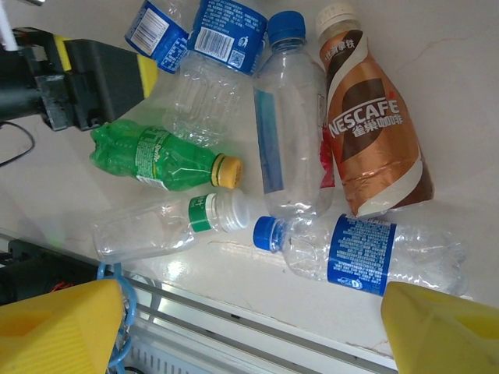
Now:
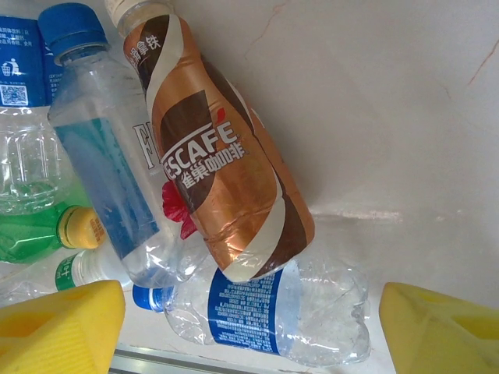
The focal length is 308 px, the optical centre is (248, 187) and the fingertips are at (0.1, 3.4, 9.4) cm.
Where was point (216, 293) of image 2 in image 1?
[340, 230]
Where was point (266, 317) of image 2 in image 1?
[383, 251]
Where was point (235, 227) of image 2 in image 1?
[388, 167]
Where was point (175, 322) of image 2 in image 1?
[292, 254]
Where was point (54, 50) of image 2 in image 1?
[273, 37]
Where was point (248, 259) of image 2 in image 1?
[392, 192]
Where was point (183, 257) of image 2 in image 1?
[318, 200]
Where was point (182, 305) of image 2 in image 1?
[306, 237]
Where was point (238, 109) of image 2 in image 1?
[400, 96]
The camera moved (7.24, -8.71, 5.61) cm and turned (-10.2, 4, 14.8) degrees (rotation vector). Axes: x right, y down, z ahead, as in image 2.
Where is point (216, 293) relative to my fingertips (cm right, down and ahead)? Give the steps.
Match in image 1: (340, 230)
Lens distortion: small
Corrected for the turn = (340, 230) rotated by (10.2, -4, -14.8) degrees = (318, 154)
Shift in y = 154 - 293 = -139 px
Pixels from centre = 154 - 187 = -33 px
Depth = (focal length * move down - pixels from centre * move ahead) / shift = (308 * (-8.71) - (-33) * 5.61) / (-139) = (-2682.68 - (-185.13)) / (-139) = -2497.55 / (-139) = 18.0 cm
Right of the camera = (x - centre x) * depth / focal length = (216 - 248) * 18.0 / 308 = -1.9 cm
Down from the camera = (y - centre y) * depth / focal length = (293 - 187) * 18.0 / 308 = 6.2 cm
Offset = (right, down, depth) - fingertips = (-1.9, 6.2, 18.0) - (0.1, 3.4, 9.4) = (-2.0, 2.8, 8.6) cm
Between the fingers? no
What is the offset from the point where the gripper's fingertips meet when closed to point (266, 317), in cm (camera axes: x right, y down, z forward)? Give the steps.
Match in image 1: (383, 251)
Lens distortion: small
Corrected for the turn = (383, 251) rotated by (10.2, -4, -14.8) degrees = (361, 163)
Shift in y = 163 - 317 = -154 px
Pixels from centre = 163 - 187 = -24 px
Depth = (focal length * move down - pixels from centre * move ahead) / shift = (308 * (-8.71) - (-24) * 5.61) / (-154) = (-2682.68 - (-134.64)) / (-154) = -2548.04 / (-154) = 16.5 cm
Right of the camera = (x - centre x) * depth / focal length = (266 - 248) * 16.5 / 308 = 1.0 cm
Down from the camera = (y - centre y) * depth / focal length = (317 - 187) * 16.5 / 308 = 7.0 cm
Offset = (right, down, depth) - fingertips = (1.0, 7.0, 16.5) - (0.1, 3.4, 9.4) = (0.9, 3.6, 7.1) cm
Between the fingers? no
